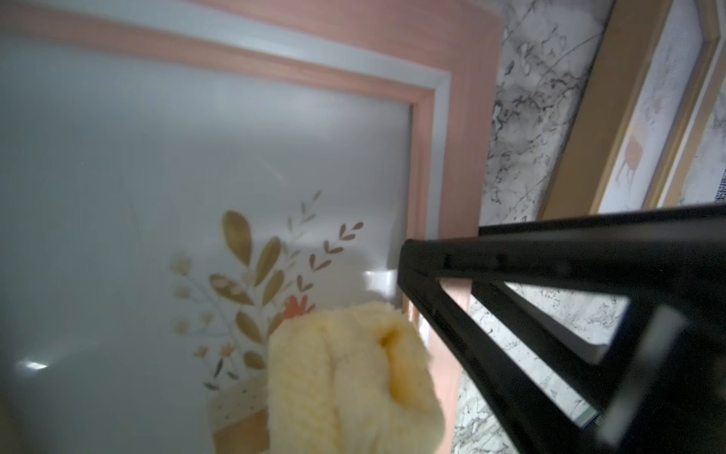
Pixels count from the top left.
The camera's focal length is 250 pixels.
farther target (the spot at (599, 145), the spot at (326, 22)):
The spot at (599, 145)
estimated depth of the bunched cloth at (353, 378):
2.9 inches
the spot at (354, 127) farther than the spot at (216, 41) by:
1.0 inches
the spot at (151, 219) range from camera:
2.7 inches
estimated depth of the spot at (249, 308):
3.4 inches
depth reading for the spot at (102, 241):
2.6 inches
